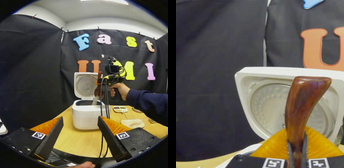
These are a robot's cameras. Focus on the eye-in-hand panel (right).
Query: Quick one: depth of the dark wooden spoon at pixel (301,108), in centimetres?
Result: around 8.4 centimetres
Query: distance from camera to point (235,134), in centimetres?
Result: around 86.8 centimetres
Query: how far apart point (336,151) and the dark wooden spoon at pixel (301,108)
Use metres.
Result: around 0.055 metres
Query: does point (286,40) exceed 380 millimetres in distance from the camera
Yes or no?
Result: yes
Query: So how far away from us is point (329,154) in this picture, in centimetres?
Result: around 6.5 centimetres
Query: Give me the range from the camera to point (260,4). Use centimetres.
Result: around 78.5 centimetres
